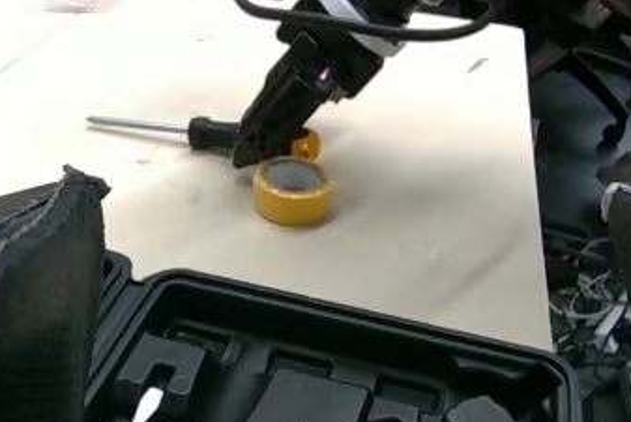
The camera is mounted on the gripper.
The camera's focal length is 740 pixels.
Does the yellow tape roll seen at (294, 188) measure wider than 6.7 cm across?

nope

